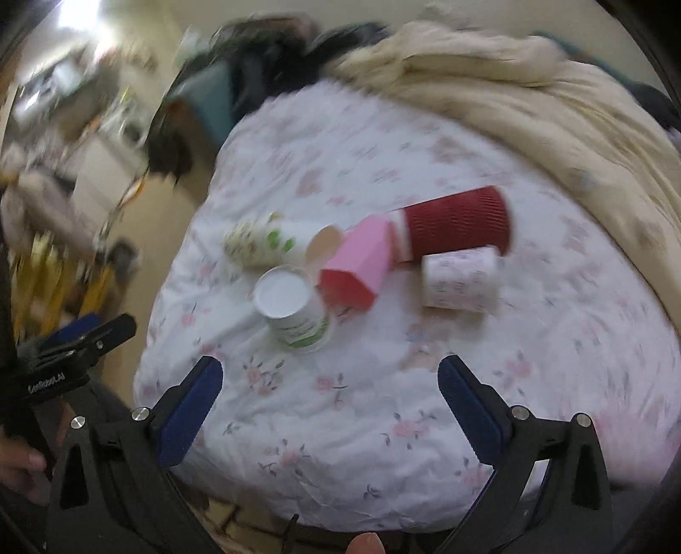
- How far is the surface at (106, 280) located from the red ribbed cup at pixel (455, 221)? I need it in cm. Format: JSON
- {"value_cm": 160.9}
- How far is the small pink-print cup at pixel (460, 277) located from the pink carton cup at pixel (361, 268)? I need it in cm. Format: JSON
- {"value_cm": 9.3}
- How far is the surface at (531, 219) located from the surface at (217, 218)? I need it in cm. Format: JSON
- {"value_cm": 47.6}
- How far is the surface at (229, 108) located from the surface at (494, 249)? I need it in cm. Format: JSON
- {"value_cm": 73.5}
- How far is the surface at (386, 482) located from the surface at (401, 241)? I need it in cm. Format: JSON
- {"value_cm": 23.4}
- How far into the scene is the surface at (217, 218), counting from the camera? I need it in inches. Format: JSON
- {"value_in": 15.5}
